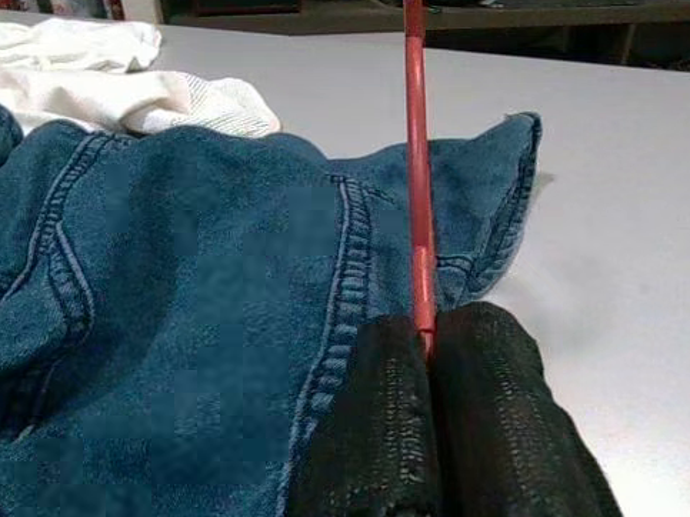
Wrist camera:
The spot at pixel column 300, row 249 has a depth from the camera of 205 millimeters.
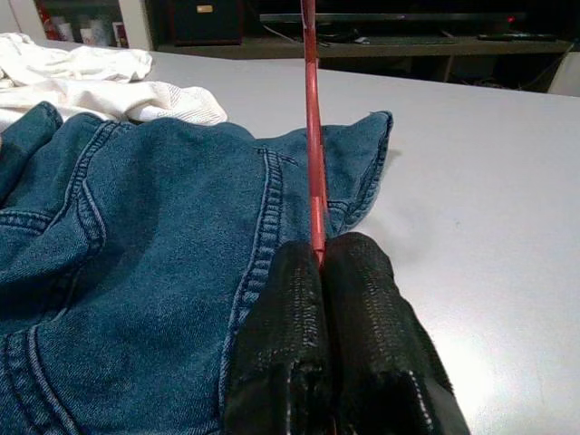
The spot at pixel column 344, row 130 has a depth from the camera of 312 millimeters.
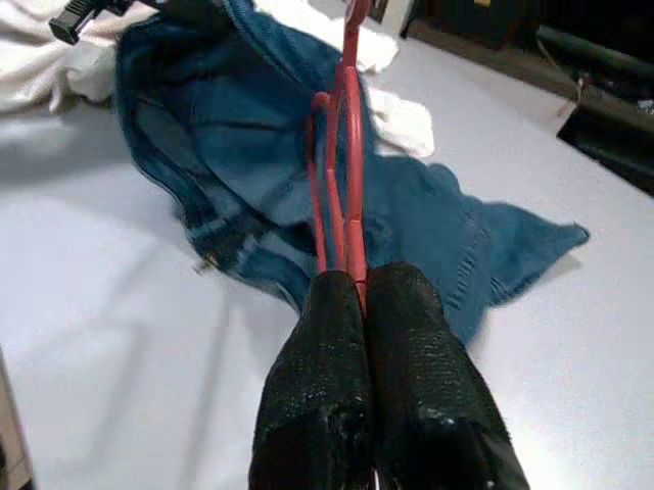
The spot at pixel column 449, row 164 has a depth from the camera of 489 millimeters.
